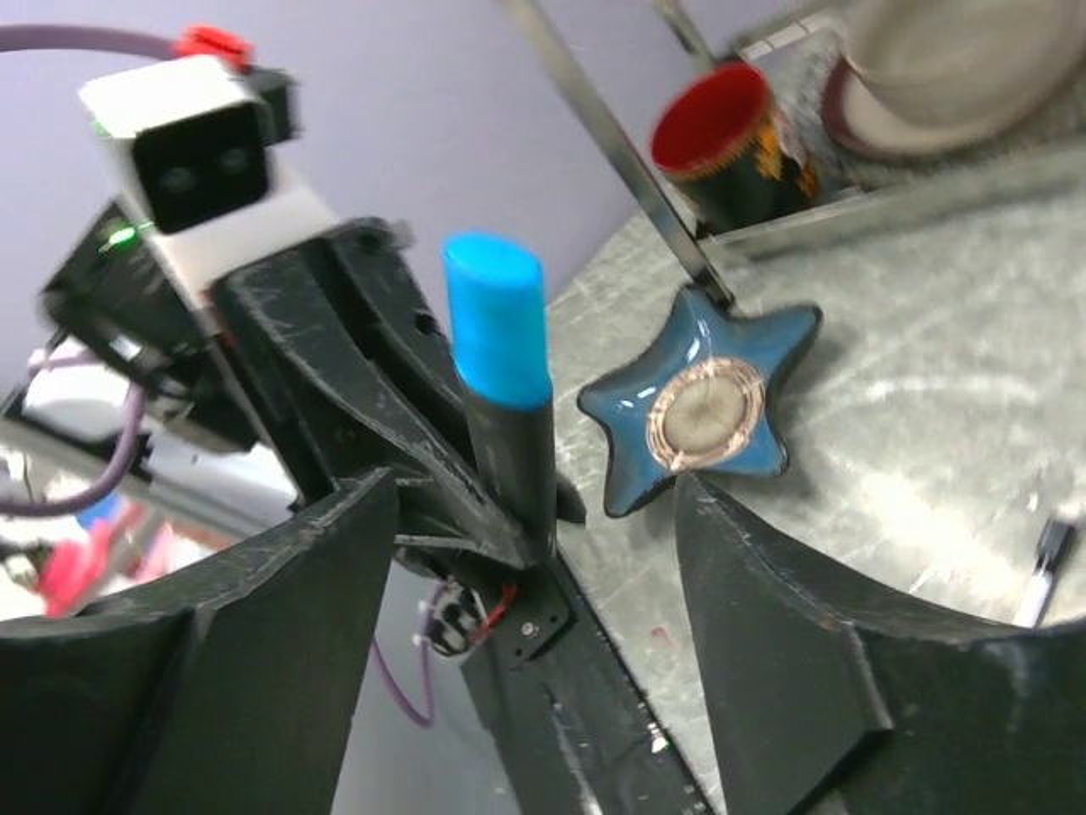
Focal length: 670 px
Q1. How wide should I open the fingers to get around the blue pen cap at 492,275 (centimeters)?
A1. Roughly 2.1 cm.

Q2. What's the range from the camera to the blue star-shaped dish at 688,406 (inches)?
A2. Roughly 21.9 in from the viewpoint.

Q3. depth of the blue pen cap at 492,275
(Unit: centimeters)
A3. The blue pen cap at 492,275 sits about 13.4 cm away.

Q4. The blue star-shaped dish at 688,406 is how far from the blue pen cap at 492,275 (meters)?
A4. They're about 0.441 m apart.

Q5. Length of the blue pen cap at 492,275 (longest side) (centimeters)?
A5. 3.9 cm.

